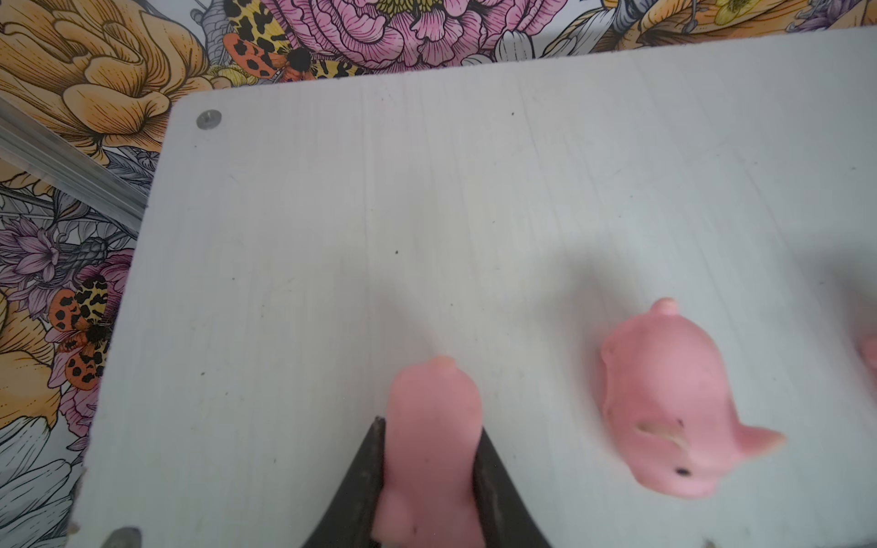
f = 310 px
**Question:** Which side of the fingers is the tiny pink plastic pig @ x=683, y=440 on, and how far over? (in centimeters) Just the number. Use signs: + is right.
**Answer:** 6.5

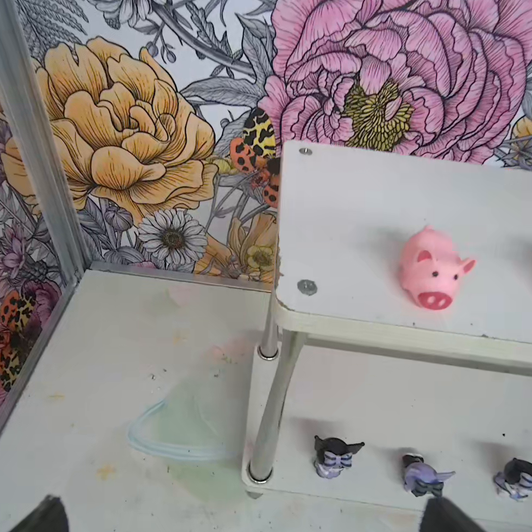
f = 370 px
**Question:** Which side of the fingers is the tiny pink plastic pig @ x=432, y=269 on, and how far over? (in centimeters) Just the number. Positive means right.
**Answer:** 10.4

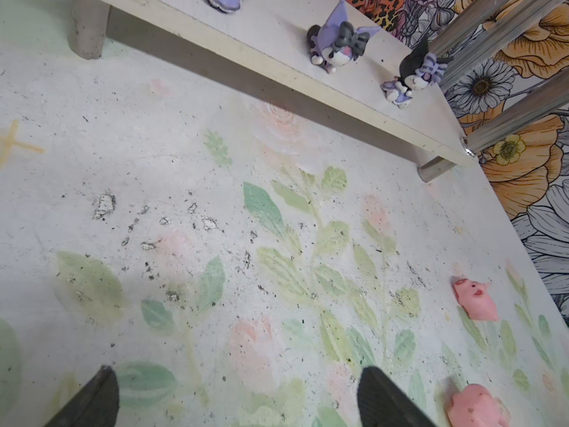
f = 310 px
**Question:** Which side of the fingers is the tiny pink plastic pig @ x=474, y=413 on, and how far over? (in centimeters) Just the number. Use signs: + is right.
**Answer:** 19.3

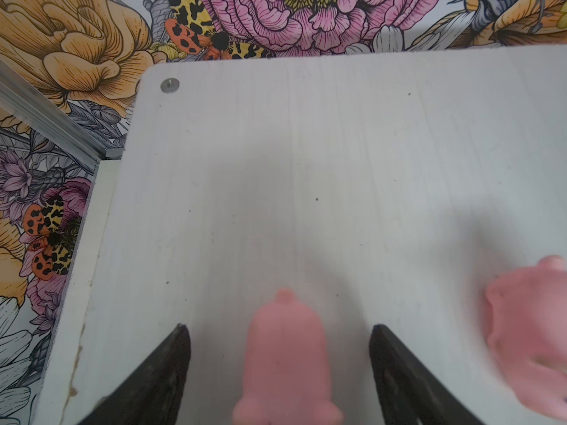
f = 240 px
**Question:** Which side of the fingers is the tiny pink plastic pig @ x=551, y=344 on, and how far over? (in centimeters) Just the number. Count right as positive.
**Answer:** 8.7

